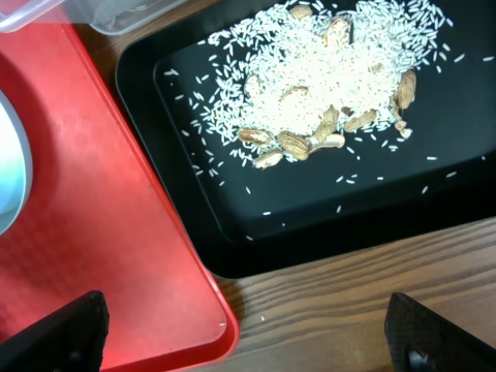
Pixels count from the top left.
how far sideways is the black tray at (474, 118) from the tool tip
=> Right: 6.3 in
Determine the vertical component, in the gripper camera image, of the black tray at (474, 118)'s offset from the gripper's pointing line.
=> Up: 0.7 in
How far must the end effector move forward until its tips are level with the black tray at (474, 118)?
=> Around 6.4 in
